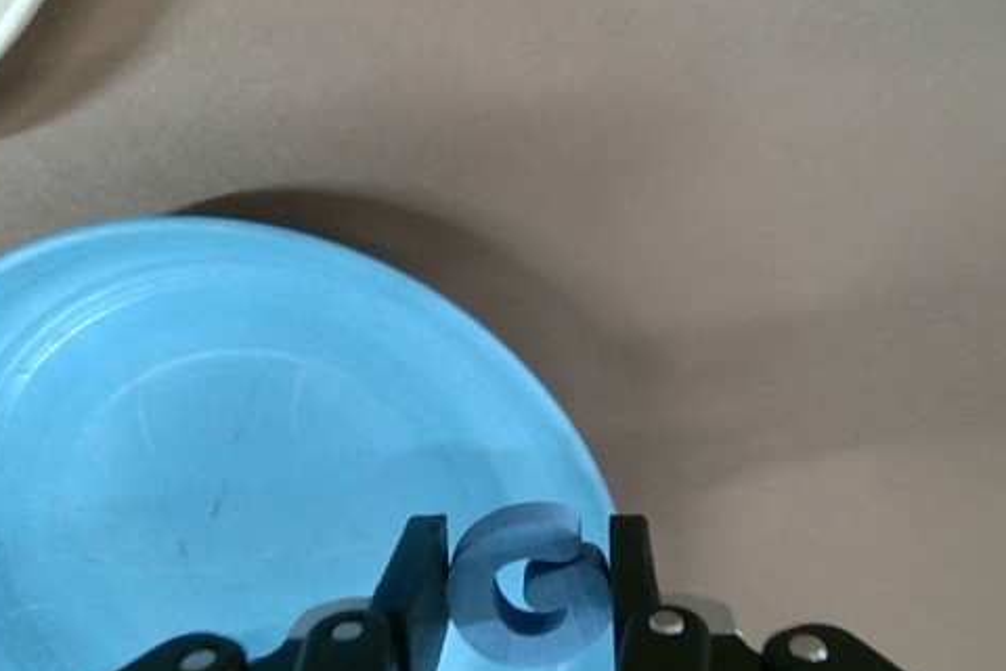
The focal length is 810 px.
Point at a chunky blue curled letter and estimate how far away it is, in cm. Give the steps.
Pixel: (566, 590)
Opposite edges: (517, 507), (537, 665)
Size in pixels = sqrt((537 - 517)^2 + (665 - 507)^2) = 159 px
True size: about 3.0 cm
Distance = focal length * true size / size in pixels = 810 * 3.0 / 159 = 15.3 cm
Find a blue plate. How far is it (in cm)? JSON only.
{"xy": [181, 426], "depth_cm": 21.1}
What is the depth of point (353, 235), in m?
0.20
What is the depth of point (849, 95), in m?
0.19
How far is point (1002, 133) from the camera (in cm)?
18.6
